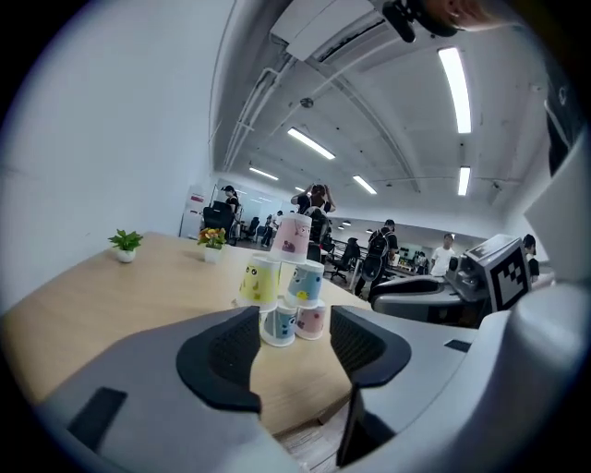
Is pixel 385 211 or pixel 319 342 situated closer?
pixel 319 342

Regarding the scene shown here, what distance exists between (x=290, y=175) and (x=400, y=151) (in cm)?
442.8

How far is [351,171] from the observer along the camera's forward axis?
4.707 m

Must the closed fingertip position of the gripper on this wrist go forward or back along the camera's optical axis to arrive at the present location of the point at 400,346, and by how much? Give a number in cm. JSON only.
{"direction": "back", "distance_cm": 7.0}

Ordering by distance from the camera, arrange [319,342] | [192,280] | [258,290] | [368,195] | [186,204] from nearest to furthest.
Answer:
[258,290], [319,342], [192,280], [186,204], [368,195]

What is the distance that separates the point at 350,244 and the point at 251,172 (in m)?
4.821

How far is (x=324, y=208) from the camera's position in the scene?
1725 mm

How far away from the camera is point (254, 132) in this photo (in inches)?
147.98

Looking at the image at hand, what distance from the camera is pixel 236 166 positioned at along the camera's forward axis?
513.5 centimetres

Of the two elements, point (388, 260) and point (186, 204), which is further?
point (388, 260)

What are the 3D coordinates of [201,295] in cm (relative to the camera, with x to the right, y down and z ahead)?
(-24.8, 15.4, 31.1)

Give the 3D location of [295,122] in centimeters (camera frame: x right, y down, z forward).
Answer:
(-2.0, -300.3, 304.9)

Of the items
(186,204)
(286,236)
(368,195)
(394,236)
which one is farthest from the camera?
(368,195)

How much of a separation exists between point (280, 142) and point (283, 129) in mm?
687

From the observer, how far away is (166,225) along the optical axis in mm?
1120

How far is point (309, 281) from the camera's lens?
0.245 meters

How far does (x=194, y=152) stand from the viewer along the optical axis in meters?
1.404

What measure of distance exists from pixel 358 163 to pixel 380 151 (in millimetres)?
991

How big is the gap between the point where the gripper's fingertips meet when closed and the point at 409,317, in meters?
0.117

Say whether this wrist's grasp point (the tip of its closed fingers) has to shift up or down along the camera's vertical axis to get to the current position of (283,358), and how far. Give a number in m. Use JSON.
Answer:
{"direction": "down", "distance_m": 0.161}

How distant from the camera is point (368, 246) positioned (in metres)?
2.317

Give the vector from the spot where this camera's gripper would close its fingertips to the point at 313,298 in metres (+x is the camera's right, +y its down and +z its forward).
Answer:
(0.025, 0.063, 0.135)

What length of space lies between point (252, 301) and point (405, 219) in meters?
5.873

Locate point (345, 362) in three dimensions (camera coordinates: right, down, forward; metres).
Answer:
(0.030, 0.077, 0.065)

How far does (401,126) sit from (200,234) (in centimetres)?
357.7

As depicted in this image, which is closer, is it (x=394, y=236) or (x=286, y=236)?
(x=286, y=236)

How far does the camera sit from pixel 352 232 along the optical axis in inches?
226.01
